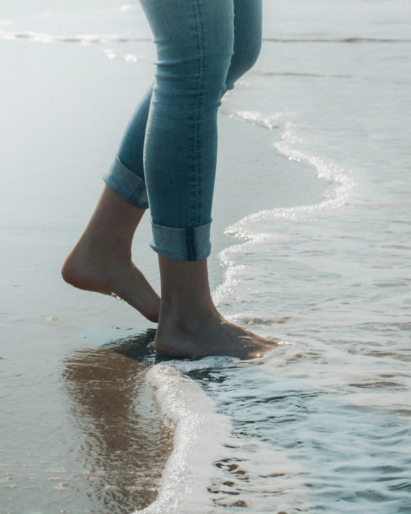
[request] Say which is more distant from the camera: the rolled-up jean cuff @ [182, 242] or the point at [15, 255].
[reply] the point at [15, 255]
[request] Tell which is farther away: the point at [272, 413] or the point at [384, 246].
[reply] the point at [384, 246]
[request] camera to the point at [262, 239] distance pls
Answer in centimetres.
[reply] 261 cm
